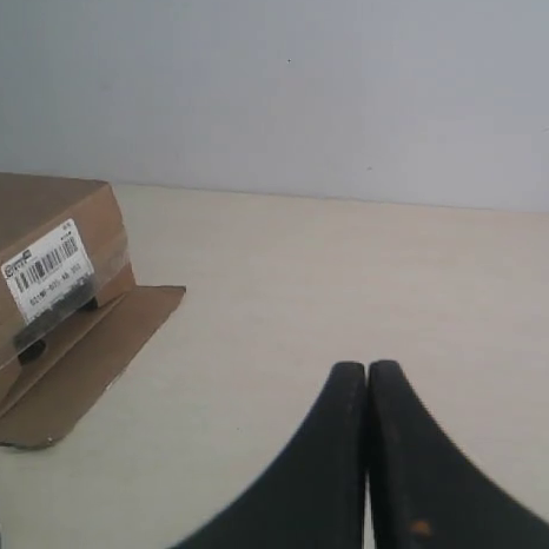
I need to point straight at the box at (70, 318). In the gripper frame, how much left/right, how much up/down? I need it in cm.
21.6 cm to the left and 13.3 cm down
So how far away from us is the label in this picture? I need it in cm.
39.4 cm
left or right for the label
left
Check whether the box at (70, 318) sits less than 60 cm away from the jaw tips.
yes
